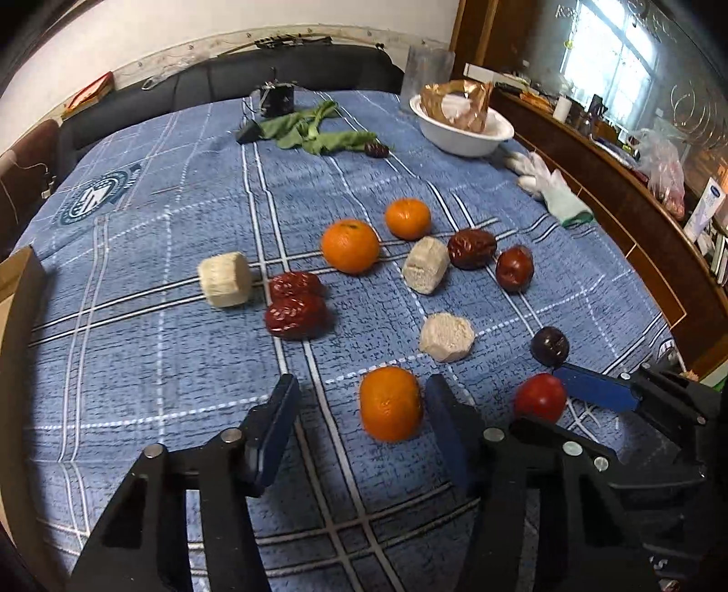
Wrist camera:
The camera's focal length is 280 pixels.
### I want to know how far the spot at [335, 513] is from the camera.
96 millimeters.

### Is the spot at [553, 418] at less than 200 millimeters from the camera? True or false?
True.

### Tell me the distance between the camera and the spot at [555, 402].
111 millimeters.

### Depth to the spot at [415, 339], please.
154 millimeters.

